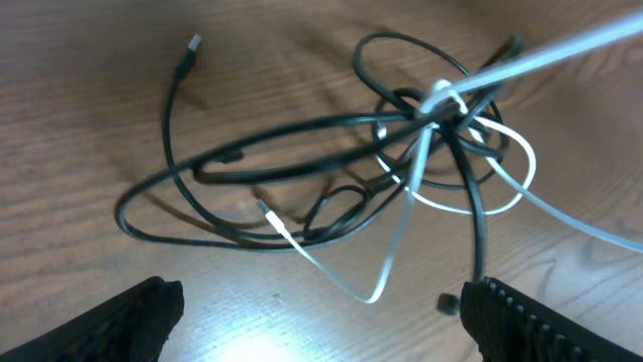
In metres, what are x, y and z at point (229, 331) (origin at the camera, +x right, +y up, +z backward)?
(-0.071, -0.113, -0.245)

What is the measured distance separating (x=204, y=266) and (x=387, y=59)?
0.25 m

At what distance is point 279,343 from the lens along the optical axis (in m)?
0.26

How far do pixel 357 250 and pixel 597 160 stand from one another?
35.6 cm

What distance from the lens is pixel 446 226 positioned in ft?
1.06

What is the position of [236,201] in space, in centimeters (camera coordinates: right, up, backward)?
(-6.8, -1.6, -25.4)

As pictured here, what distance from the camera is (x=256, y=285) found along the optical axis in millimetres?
255

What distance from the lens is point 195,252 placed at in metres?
0.24

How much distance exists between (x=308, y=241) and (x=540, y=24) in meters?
0.39

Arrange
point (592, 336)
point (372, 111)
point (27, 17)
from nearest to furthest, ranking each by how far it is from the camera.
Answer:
point (592, 336), point (27, 17), point (372, 111)

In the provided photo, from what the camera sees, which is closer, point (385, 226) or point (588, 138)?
point (385, 226)

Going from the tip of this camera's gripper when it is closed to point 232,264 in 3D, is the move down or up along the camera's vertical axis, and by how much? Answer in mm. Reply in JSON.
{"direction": "down", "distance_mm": 30}

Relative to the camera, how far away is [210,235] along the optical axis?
0.25 m

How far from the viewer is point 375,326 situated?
287 mm

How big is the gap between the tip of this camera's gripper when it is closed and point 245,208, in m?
0.17

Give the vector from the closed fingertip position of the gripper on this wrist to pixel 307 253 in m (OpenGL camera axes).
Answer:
(-0.012, -0.027, -0.176)

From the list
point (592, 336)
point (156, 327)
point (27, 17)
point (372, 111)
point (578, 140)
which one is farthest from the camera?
point (578, 140)

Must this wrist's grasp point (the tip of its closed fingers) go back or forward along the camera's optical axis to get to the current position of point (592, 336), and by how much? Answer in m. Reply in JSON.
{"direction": "back", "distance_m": 0.032}

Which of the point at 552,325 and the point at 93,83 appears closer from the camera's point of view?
the point at 552,325

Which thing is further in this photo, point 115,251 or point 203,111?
point 203,111

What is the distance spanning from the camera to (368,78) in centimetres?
30.4

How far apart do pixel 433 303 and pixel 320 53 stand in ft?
0.83

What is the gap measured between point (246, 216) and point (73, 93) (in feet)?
0.48

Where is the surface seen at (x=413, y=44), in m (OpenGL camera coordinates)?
(0.090, 0.137, -0.326)

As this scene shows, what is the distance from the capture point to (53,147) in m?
0.22

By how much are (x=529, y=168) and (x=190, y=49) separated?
368mm

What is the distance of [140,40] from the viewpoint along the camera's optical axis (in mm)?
239
